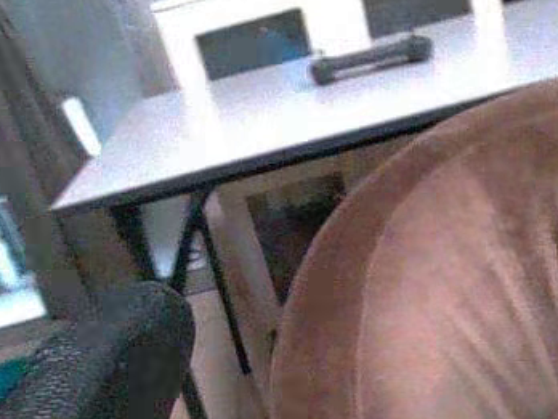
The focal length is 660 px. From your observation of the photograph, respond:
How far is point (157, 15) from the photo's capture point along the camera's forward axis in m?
1.33

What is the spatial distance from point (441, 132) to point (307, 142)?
0.16 meters

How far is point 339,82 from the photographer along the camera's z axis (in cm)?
102.4

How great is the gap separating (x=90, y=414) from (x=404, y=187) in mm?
590

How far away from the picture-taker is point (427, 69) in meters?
0.96

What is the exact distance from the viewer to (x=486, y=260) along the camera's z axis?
0.61 m

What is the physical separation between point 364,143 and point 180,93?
23.01 inches

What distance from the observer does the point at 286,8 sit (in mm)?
1337

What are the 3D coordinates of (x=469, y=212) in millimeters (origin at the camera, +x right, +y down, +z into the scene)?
(185, 3, 621)

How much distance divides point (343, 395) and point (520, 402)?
207 mm

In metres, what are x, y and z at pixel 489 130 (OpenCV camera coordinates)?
(0.218, -0.081, 0.665)

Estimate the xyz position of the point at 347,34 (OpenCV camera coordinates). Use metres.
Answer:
(0.142, -0.353, 1.354)

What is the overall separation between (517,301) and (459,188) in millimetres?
123

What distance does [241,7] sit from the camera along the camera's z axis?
133.4 cm

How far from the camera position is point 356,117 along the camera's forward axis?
806 millimetres

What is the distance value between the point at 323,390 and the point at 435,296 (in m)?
0.14

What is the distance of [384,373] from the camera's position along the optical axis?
51.9 cm

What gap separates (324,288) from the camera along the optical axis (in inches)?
22.43
